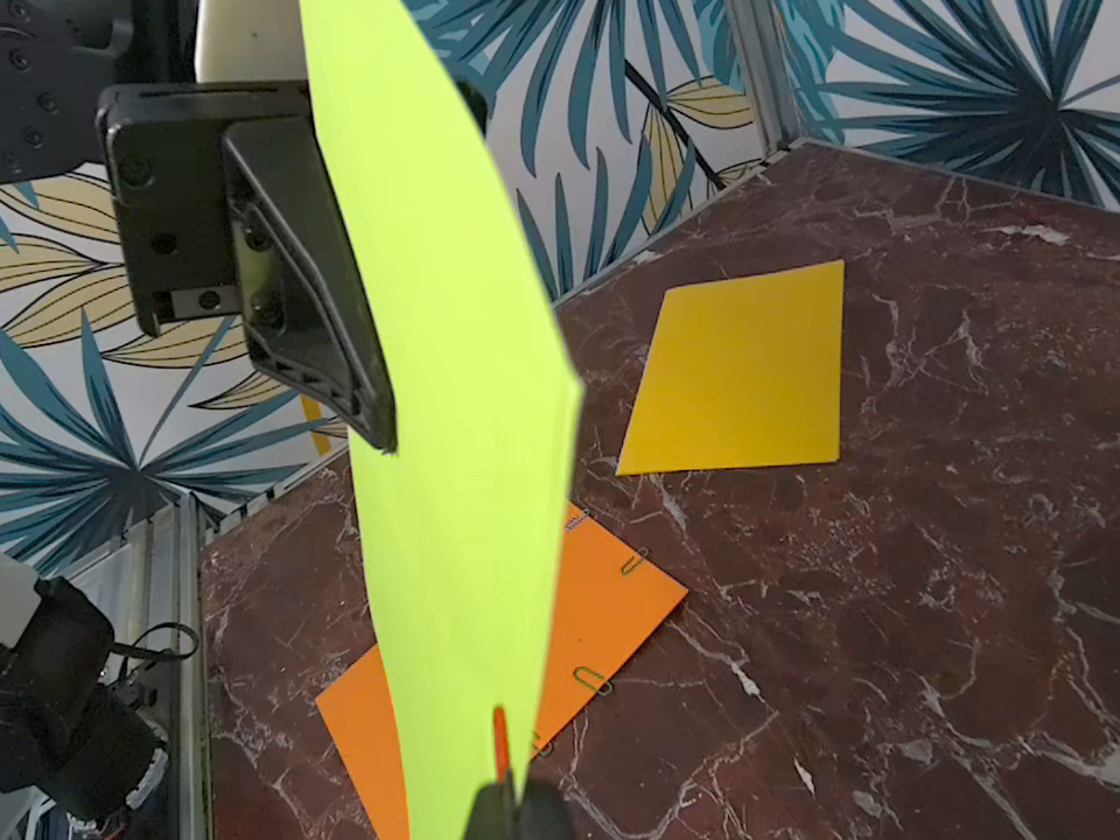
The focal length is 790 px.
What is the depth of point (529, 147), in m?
0.797
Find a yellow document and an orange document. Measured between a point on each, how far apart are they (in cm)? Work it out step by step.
Yellow document: pixel (736, 401), depth ≈ 56.6 cm
Orange document: pixel (613, 596), depth ≈ 48.1 cm
Difference across the image ≈ 14.7 cm
Depth difference = 56.6 - 48.1 = 8.5 cm
Total distance = √(difference across the image² + depth difference²) = √(14.7² + 8.5²) = 17.0 cm
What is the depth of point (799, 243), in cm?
67.9
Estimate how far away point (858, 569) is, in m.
0.427
